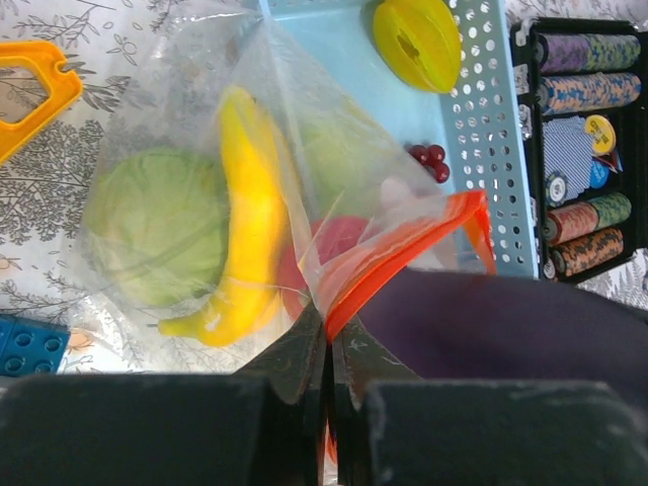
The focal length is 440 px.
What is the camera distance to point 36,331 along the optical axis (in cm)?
27.6

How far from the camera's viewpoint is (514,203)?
1.299ft

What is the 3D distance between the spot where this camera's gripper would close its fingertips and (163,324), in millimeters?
211

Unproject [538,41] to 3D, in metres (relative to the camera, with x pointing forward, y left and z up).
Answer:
(0.435, -0.218, 0.205)

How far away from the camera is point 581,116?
0.507 m

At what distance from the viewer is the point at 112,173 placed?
29.8cm

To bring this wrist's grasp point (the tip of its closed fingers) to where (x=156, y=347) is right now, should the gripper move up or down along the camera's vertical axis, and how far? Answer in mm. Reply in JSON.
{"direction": "down", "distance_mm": 59}

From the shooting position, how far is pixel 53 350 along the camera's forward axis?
11.05 inches

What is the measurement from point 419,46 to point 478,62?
61 mm

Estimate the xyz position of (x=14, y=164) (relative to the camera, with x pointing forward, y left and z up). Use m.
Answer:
(0.278, 0.195, 0.050)

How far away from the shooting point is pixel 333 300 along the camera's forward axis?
121mm

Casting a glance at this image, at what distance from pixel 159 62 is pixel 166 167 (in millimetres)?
77

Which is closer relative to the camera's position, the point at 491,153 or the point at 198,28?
the point at 198,28

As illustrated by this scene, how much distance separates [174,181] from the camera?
0.984 ft

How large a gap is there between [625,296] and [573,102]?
0.340 meters

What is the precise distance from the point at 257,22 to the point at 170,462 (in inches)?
13.60

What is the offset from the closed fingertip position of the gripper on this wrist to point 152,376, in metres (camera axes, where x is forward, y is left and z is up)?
(-0.114, 0.016, 0.010)

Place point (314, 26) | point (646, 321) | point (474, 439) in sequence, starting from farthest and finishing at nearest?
point (314, 26), point (646, 321), point (474, 439)

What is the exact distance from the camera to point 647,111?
538 millimetres

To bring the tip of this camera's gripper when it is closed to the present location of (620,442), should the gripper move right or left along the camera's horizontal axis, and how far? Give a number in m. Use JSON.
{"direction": "right", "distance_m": 0.019}

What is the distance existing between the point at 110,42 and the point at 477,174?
0.325 m

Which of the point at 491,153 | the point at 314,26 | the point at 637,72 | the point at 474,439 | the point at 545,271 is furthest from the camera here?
the point at 637,72

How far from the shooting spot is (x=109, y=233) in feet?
0.977

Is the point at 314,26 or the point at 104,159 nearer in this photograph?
the point at 104,159

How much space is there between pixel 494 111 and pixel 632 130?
292 millimetres

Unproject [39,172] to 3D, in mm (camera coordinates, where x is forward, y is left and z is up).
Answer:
(285, 184, 46)
